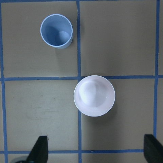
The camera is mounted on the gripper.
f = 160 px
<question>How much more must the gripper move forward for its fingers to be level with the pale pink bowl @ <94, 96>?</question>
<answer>around 0.336 m</answer>
